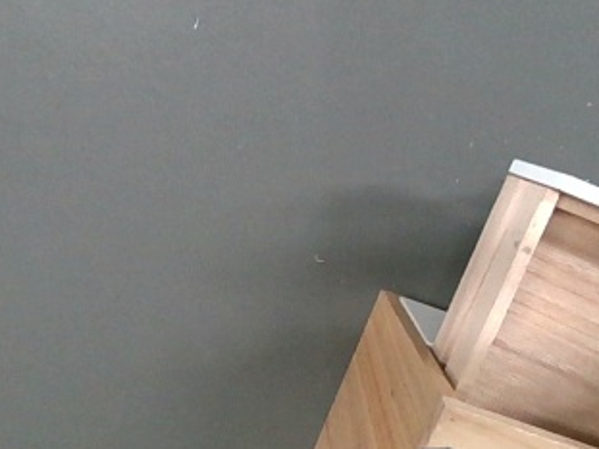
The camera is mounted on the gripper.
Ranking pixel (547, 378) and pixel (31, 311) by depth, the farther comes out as pixel (31, 311).
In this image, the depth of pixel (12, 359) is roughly 606 mm.
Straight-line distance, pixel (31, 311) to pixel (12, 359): 47 mm.
